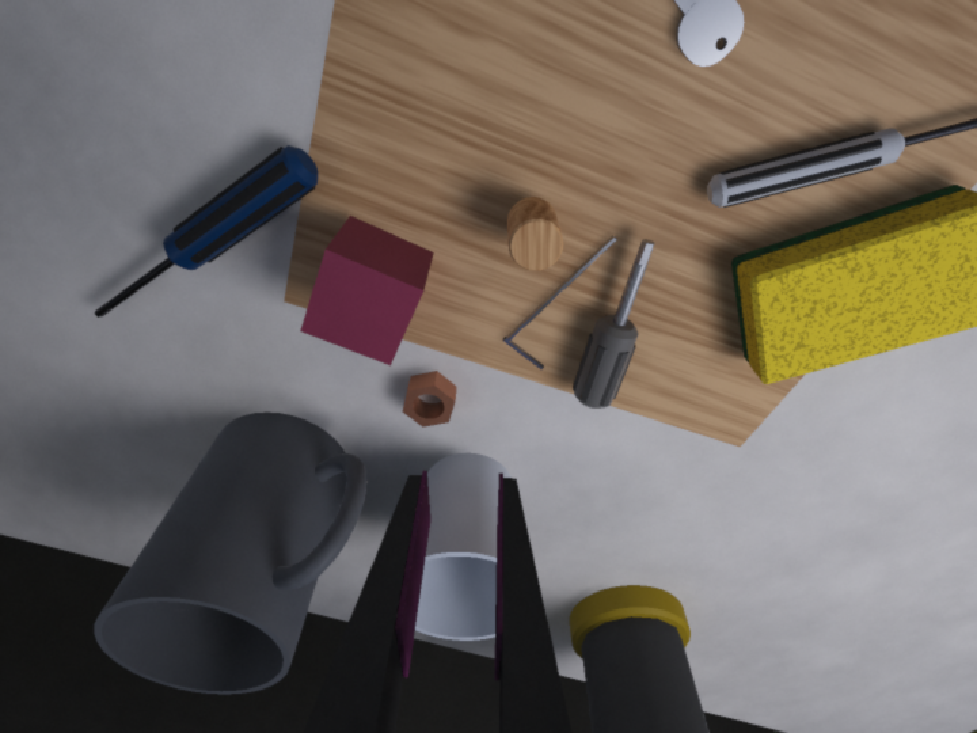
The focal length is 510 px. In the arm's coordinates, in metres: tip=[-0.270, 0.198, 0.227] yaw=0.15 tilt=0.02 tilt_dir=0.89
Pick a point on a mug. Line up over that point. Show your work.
Mug: pixel (236, 559)
Going straight down, the gripper lands at: (479, 260)
Offset right in the image ≈ -0.101 m
Offset up in the image ≈ -0.099 m
Image right, in the arm's axes = (cos(yaw), sin(yaw)) = (cos(0.15), sin(0.15)) = (0.989, 0.149)
Image up, in the arm's axes = (-sin(yaw), cos(yaw)) = (-0.149, 0.989)
Move = offset right * image right + offset up * image up = -0.101 * (0.989, 0.149) + (-0.099) * (-0.149, 0.989) = (-0.085, -0.113) m
New position = tip + move = (-0.270, 0.198) + (-0.085, -0.113) = (-0.355, 0.085) m
Distance to move = sqrt((-0.085)^2 + (-0.113)^2) = 0.141 m
Lined up before moving (within 0.02 m)? 0.141 >= 0.02, so no
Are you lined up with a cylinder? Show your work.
Cylinder: pixel (533, 234)
Going straight down, the gripper lands at: (479, 260)
Offset right in the image ≈ 0.022 m
Offset up in the image ≈ 0.024 m
Image right, in the arm's axes = (cos(yaw), sin(yaw)) = (cos(0.15), sin(0.15)) = (0.989, 0.149)
Image up, in the arm's axes = (-sin(yaw), cos(yaw)) = (-0.149, 0.989)
Move = offset right * image right + offset up * image up = 0.022 * (0.989, 0.149) + 0.024 * (-0.149, 0.989) = (0.018, 0.027) m
New position = tip + move = (-0.270, 0.198) + (0.018, 0.027) = (-0.252, 0.225) m
Distance to move = sqrt(0.018^2 + 0.027^2) = 0.032 m
Lined up (within 0.02 m)? 0.032 >= 0.02, so no
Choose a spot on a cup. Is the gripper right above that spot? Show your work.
Cup: pixel (462, 532)
Going straight down, the gripper lands at: (479, 260)
Offset right in the image ≈ -0.006 m
Offset up in the image ≈ -0.113 m
Image right, in the arm's axes = (cos(yaw), sin(yaw)) = (cos(0.15), sin(0.15)) = (0.989, 0.149)
Image up, in the arm's axes = (-sin(yaw), cos(yaw)) = (-0.149, 0.989)
Move = offset right * image right + offset up * image up = -0.006 * (0.989, 0.149) + (-0.113) * (-0.149, 0.989) = (0.011, -0.113) m
New position = tip + move = (-0.270, 0.198) + (0.011, -0.113) = (-0.259, 0.085) m
Distance to move = sqrt(0.011^2 + (-0.113)^2) = 0.114 m
Lined up (within 0.02 m)? 0.114 >= 0.02, so no
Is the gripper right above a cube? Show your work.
Cube: pixel (367, 291)
Going straight down, the gripper lands at: (479, 260)
Offset right in the image ≈ -0.044 m
Offset up in the image ≈ 0.003 m
Image right, in the arm's axes = (cos(yaw), sin(yaw)) = (cos(0.15), sin(0.15)) = (0.989, 0.149)
Image up, in the arm's axes = (-sin(yaw), cos(yaw)) = (-0.149, 0.989)
Move = offset right * image right + offset up * image up = -0.044 * (0.989, 0.149) + 0.003 * (-0.149, 0.989) = (-0.044, -0.004) m
New position = tip + move = (-0.270, 0.198) + (-0.044, -0.004) = (-0.314, 0.194) m
Distance to move = sqrt((-0.044)^2 + (-0.004)^2) = 0.044 m
Lined up (within 0.02 m)? 0.044 >= 0.02, so no
